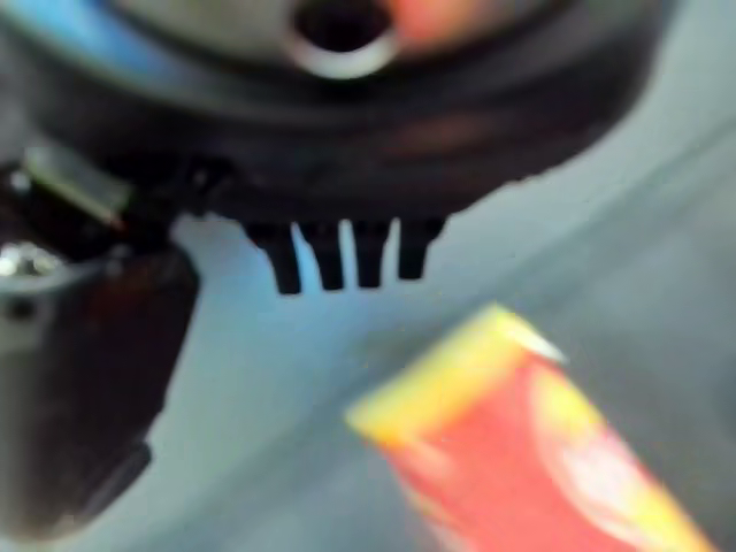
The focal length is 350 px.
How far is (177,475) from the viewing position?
316mm

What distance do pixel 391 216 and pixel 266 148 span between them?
30mm

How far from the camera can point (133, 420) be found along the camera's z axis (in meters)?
0.101

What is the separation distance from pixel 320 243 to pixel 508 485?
0.138 meters

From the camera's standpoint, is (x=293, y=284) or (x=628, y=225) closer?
(x=293, y=284)

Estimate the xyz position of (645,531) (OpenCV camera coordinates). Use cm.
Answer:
(11.7, 10.3, 14.4)

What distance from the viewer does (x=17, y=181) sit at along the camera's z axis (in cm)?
5.8

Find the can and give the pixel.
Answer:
[539,449]

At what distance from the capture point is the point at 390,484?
0.879 ft

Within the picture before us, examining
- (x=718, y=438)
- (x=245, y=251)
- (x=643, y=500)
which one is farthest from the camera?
(x=245, y=251)

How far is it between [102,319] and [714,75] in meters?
0.428

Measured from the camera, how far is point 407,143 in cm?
5.5

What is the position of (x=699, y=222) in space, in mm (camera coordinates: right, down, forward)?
(245, -48, 253)

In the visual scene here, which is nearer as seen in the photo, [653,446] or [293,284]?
[293,284]

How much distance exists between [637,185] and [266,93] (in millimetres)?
319

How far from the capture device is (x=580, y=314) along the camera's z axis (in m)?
0.260

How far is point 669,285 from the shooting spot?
9.83 inches

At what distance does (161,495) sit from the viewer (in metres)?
0.317
